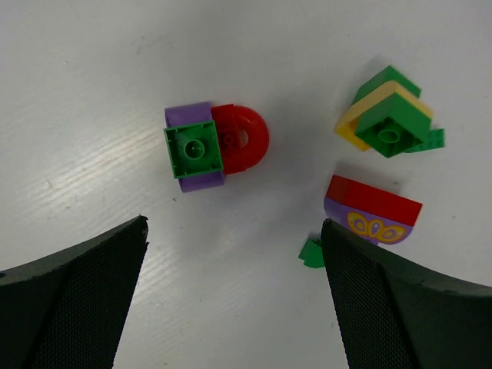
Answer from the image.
From the jaws, how far left or right is the purple lego at (374,228) in m? A rough figure will do. -> right by 0.10 m
Distance between end-effector fingertips and the green lego at (194,149) in m? A rough figure will do. -> 0.07 m
How much distance separates the camera from the purple lego at (374,228) in m? A rough figure will do. -> 0.23 m
From the wrist camera, does the green brick at (393,126) show up left or right of the gripper? -> right
Determine the axial distance between the fingertips and the green brick at (393,126). Report lengths in m. A rough figure will do. -> 0.07 m
